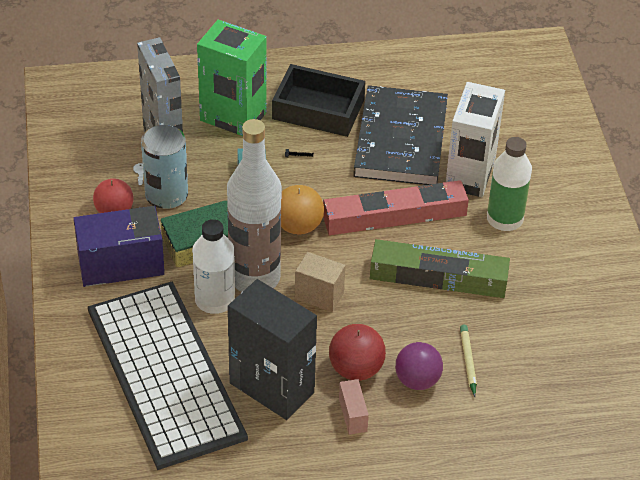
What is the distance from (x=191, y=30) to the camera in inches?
149.68

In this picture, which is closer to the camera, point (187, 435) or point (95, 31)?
point (187, 435)

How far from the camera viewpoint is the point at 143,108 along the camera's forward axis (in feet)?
8.647

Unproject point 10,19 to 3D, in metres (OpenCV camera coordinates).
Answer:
(-0.703, -0.501, 3.813)

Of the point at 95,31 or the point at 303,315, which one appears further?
the point at 95,31

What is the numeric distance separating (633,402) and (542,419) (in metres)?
0.134

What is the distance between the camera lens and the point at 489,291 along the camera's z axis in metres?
2.457

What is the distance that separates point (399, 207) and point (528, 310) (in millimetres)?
253

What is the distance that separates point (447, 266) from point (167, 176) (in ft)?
1.444

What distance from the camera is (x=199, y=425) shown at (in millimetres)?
2273

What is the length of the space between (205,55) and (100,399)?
0.589 meters

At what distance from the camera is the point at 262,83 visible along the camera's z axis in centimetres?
265.8

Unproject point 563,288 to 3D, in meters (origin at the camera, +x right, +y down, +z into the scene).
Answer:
(0.360, 0.072, 2.479)

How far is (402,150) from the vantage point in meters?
2.638

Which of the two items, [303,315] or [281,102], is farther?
[281,102]

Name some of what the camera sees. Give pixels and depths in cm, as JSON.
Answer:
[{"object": "keyboard", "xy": [166, 375], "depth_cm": 233.0}, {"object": "marker", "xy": [468, 358], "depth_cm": 237.1}]

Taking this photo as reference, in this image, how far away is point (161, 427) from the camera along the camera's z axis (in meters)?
2.273

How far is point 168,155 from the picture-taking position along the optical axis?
2483mm
